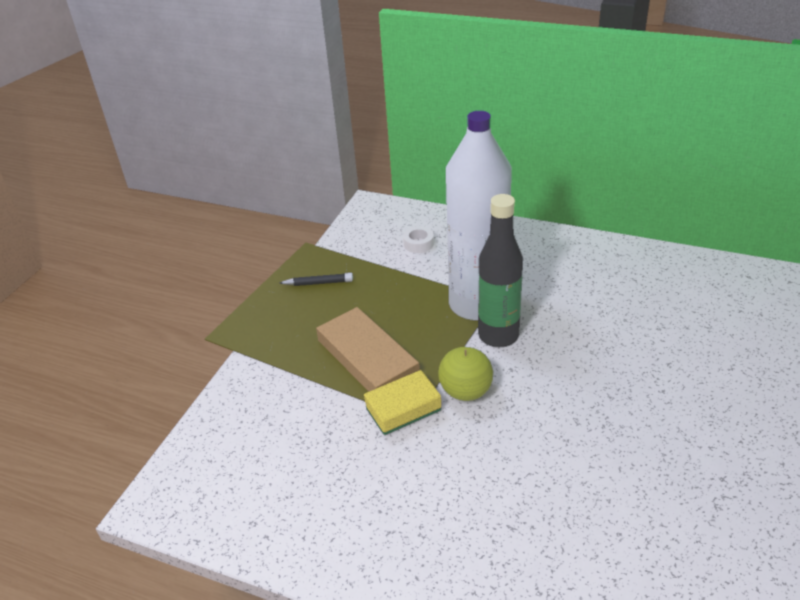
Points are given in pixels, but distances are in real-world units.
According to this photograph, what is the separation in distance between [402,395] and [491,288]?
188 millimetres

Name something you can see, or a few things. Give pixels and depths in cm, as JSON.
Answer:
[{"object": "bottle", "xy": [500, 278], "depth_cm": 105.2}]

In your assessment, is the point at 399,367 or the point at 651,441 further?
the point at 399,367

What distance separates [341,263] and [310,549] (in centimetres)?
52.9

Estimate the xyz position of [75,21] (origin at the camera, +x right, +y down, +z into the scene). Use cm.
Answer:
(-96.0, -82.4, 234.0)

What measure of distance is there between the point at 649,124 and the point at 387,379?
2.262ft

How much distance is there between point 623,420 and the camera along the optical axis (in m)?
1.019

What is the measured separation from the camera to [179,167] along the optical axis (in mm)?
2562

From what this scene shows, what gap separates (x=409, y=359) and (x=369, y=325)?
93 millimetres

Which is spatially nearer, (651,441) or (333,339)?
(651,441)

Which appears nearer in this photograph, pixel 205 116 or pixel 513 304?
pixel 513 304

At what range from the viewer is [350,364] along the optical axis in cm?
109.3

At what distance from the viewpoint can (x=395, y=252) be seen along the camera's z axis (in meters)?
1.322

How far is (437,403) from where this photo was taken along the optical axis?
1.032 m

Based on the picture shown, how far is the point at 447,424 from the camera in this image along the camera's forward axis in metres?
1.031

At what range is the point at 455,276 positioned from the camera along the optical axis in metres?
1.145

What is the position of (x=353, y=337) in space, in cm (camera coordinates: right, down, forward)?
(-6.6, 5.3, 112.5)

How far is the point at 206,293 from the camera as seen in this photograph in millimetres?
2255
